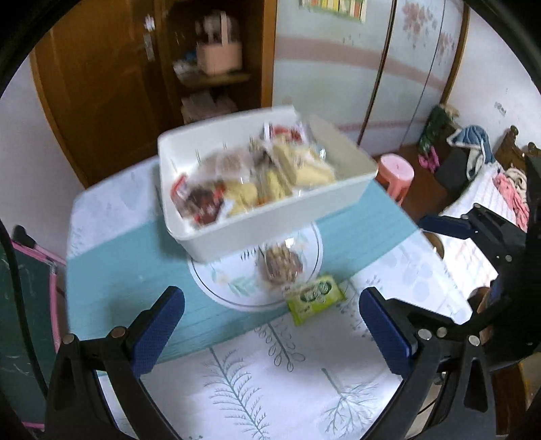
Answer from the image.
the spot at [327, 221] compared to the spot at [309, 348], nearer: The spot at [309, 348].
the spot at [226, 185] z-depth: 12.5 inches.
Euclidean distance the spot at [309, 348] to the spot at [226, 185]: 10.4 inches.
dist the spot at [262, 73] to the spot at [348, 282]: 31.7 inches.
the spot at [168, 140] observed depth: 12.9 inches.
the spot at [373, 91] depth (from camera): 38.4 inches.
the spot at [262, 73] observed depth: 25.8 inches.
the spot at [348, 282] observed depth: 10.8 inches.
